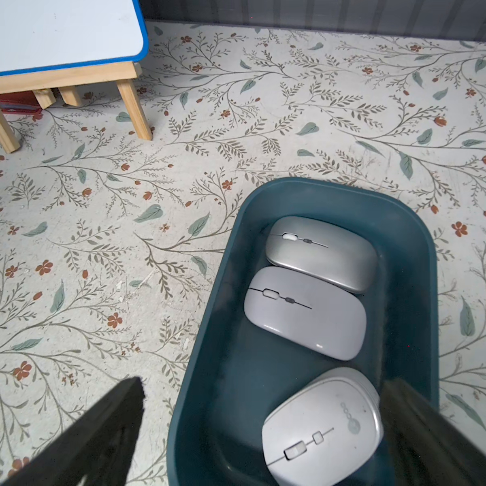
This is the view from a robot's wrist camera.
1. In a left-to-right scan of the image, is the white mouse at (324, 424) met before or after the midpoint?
after
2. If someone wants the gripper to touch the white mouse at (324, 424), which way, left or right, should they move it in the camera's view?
right
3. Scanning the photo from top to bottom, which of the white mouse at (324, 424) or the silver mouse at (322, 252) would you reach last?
the white mouse
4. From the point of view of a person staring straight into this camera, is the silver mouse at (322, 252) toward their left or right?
left
